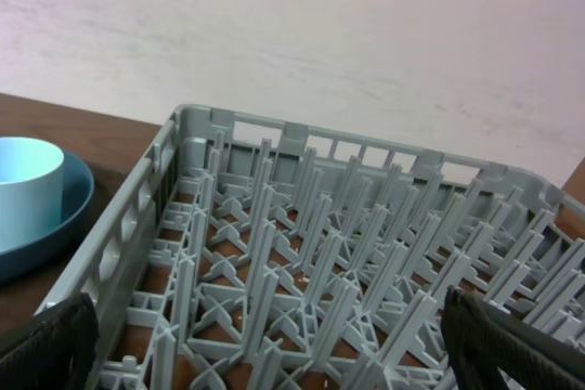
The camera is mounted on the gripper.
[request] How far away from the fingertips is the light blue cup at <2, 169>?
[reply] approximately 11.7 in
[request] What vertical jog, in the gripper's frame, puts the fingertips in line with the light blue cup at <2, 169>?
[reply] 1.2 in down
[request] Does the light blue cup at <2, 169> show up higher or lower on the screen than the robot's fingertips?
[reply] higher
